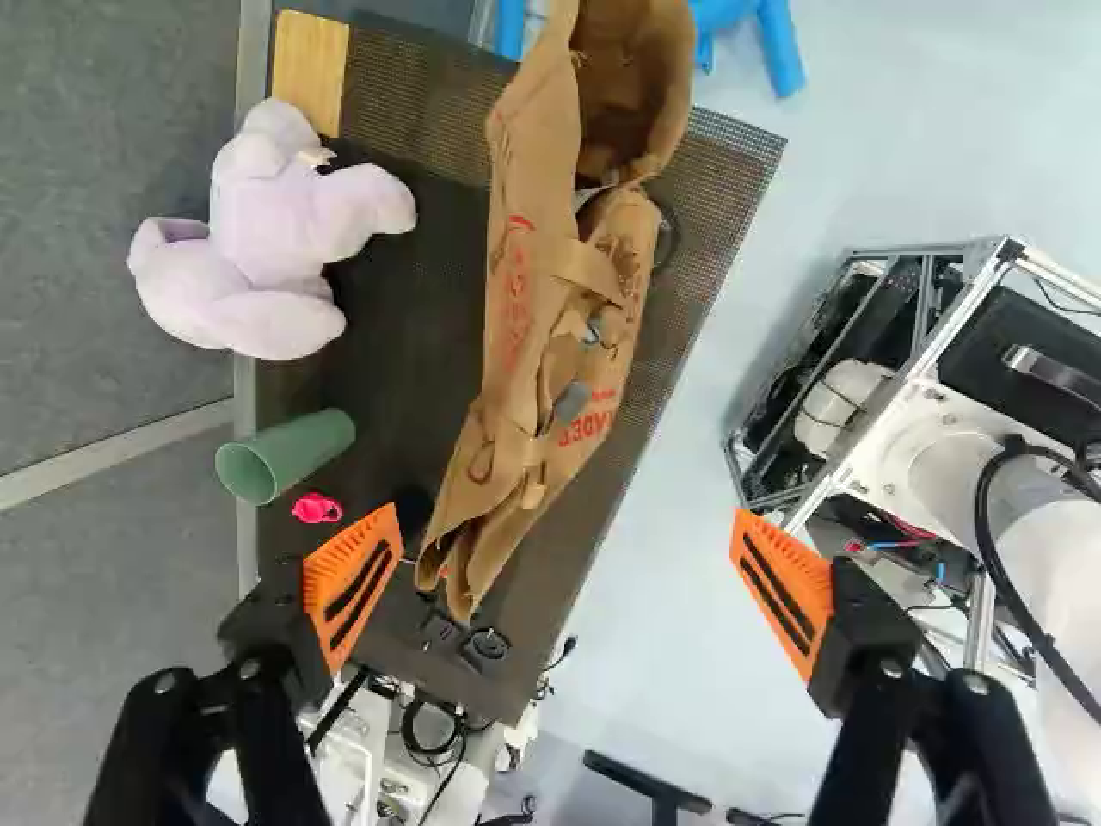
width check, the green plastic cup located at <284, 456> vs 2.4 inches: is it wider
Yes

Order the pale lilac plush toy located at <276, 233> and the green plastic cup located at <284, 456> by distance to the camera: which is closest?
pale lilac plush toy

